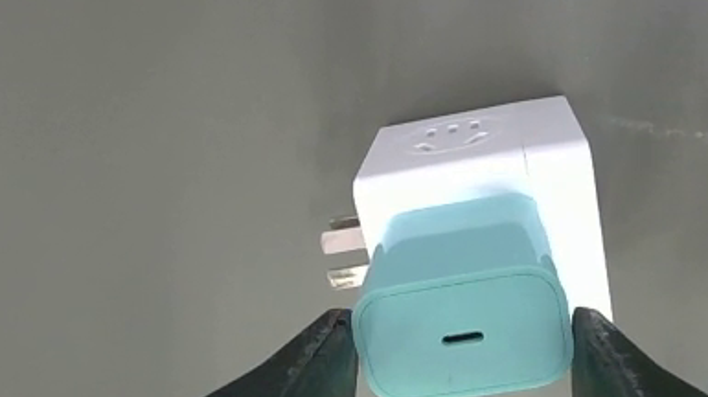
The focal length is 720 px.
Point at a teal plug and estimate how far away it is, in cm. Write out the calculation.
Position in the image: (462, 317)
Edges: (353, 321), (559, 283)
Size in pixels = √((559 − 353)² + (321 − 283)²) = 209 px
Physical size ≈ 4.0 cm
Depth = focal length × physical size / size in pixels = 720 × 4.0 / 209 = 13.8 cm
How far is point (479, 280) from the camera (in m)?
0.136
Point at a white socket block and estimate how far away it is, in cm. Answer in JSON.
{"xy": [528, 149], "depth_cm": 17.3}
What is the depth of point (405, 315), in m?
0.138
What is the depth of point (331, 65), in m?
0.222
